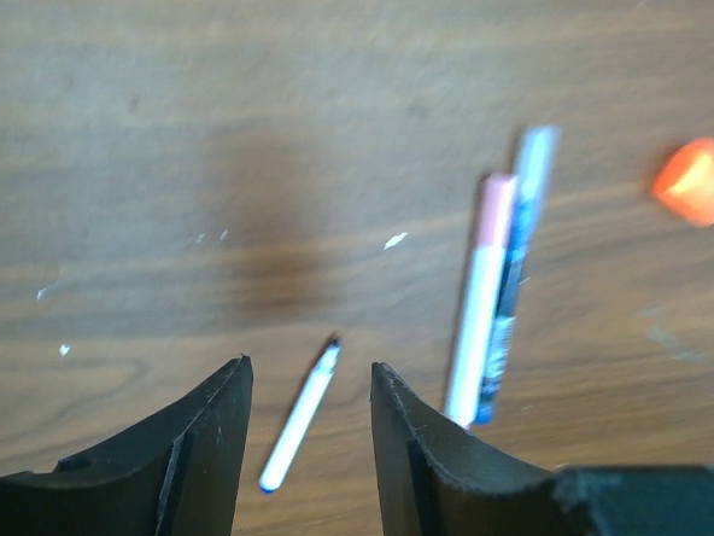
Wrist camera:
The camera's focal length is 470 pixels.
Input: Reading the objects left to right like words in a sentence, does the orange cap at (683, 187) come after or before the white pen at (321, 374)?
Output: after
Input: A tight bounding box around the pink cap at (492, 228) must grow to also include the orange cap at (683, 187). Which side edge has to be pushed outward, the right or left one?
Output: right
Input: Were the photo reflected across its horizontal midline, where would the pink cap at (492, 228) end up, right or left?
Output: right
